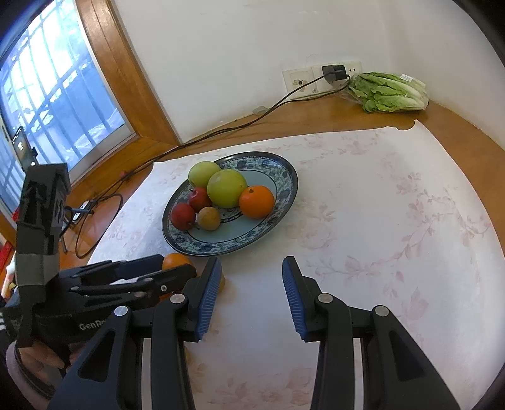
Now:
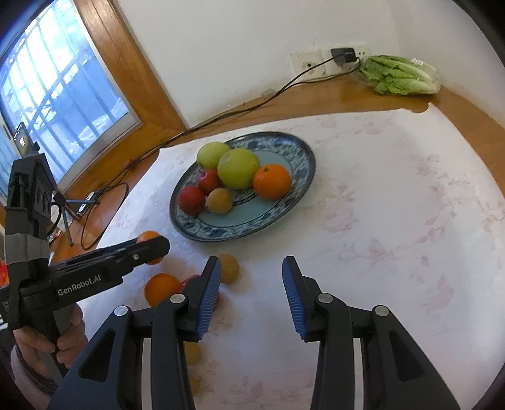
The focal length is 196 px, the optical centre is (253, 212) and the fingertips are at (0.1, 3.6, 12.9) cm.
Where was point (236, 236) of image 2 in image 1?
[223, 251]
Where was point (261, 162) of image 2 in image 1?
[247, 183]
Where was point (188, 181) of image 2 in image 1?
[180, 197]
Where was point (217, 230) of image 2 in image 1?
[206, 246]
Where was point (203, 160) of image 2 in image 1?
[194, 179]
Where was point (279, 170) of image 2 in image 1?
[263, 191]
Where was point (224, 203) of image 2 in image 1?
[212, 221]
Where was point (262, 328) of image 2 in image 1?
[246, 334]
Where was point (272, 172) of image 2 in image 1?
[256, 193]
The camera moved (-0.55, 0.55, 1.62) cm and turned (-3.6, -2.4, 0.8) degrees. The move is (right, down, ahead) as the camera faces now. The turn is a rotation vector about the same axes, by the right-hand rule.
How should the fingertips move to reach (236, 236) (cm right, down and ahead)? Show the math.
Match in image 1: (223, 251)
Lens distortion: small
Without the rotation = (223, 251) rotated by (3.6, 2.4, -0.8) degrees = (232, 239)
Parallax in x = 232 − 236 = -4 px, too small to triangulate
Depth by eye ≈ 16.3 cm
Right of the camera = (x − centre x) × depth ÷ focal length = (236 − 253) × 16.3 ÷ 196 = -1.4 cm
Down from the camera = (y − centre y) × depth ÷ focal length = (236 − 212) × 16.3 ÷ 196 = 2.0 cm
From the fingertips = (right, down, depth) − fingertips = (-1.4, 2.0, 16.3) − (0.1, 3.6, 12.9) = (-1.5, -1.6, 3.4) cm
Is that point where the fingertips would close? no
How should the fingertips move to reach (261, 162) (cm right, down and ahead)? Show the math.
Match in image 1: (247, 183)
Lens distortion: small
Without the rotation = (247, 183) rotated by (3.6, 2.4, -0.8) degrees = (255, 170)
Parallax in y = 170 − 162 = 8 px, too small to triangulate
Depth by eye ≈ 23.5 cm
Right of the camera = (x − centre x) × depth ÷ focal length = (261 − 253) × 23.5 ÷ 196 = 1.0 cm
Down from the camera = (y − centre y) × depth ÷ focal length = (162 − 212) × 23.5 ÷ 196 = -6.0 cm
From the fingertips = (right, down, depth) − fingertips = (1.0, -6.0, 23.5) − (0.1, 3.6, 12.9) = (0.9, -9.6, 10.6) cm
Is that point where the fingertips would close? no
